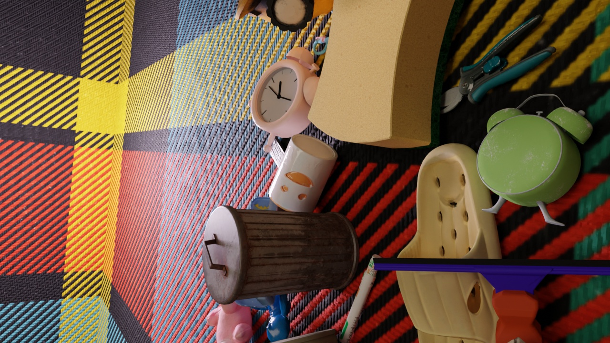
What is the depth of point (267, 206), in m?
0.720
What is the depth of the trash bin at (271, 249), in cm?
63.2
